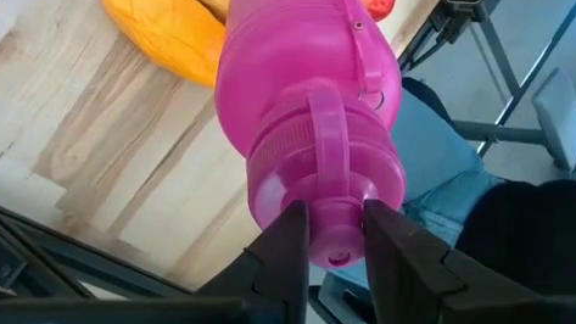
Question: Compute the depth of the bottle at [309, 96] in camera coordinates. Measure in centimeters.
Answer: 11.1

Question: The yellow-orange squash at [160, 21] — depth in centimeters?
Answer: 25.2

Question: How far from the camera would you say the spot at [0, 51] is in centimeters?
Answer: 25.9

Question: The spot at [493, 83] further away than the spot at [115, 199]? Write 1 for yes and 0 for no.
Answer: 1

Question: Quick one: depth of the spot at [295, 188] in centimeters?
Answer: 10.7

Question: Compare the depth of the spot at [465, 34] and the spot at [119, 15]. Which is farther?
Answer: spot at [465, 34]

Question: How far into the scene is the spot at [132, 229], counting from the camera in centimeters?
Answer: 34.0

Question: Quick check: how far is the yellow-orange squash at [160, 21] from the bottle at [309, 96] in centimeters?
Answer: 18.1

